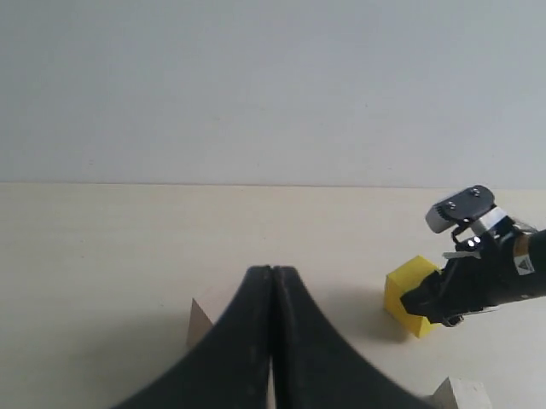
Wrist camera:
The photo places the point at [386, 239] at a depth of 67 cm.
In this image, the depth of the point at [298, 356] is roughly 7 cm.
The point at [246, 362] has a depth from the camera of 7 cm.
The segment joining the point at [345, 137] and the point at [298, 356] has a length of 65 cm.
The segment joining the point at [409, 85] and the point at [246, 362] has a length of 66 cm.
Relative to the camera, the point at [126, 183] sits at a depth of 65 cm.
